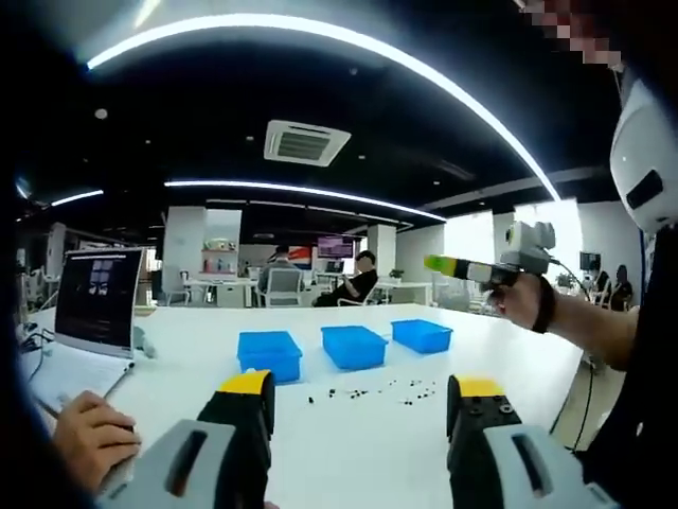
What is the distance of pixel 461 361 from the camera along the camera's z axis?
1.519 feet

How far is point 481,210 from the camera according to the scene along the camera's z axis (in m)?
4.116

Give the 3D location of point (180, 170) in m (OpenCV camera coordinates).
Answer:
(-2.786, -1.657, 2.462)

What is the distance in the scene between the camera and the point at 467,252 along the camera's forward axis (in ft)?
14.625

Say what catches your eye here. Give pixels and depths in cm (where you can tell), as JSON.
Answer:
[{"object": "open laptop", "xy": [97, 297]}, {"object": "white table", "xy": [317, 445], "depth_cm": 20.1}]

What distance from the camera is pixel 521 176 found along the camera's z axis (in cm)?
264.3

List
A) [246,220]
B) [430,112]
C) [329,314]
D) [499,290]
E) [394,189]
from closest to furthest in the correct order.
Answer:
[499,290] < [329,314] < [430,112] < [394,189] < [246,220]

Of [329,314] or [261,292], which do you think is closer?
[329,314]

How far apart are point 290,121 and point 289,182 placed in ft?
5.845

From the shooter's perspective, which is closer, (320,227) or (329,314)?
(329,314)

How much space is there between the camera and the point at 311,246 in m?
4.844

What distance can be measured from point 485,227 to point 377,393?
15.864 ft

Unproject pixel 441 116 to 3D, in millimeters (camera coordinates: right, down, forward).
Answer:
(910, -1661, 1792)

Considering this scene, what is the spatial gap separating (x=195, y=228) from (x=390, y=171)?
13.752ft

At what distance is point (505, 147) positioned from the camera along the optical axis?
2059 millimetres

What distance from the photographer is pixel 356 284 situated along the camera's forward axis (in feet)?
8.135

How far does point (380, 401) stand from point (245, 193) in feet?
15.244

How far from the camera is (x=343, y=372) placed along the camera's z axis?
0.419m
